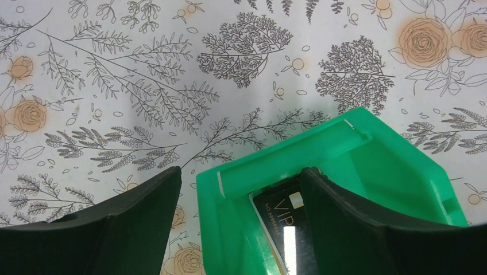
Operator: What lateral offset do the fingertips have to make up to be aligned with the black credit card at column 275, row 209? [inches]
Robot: right 1.0
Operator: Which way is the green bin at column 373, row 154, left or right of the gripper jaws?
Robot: right
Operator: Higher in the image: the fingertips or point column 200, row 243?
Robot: the fingertips
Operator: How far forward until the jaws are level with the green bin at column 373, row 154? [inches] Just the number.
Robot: 0.4
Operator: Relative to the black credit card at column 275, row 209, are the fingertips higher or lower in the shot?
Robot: higher
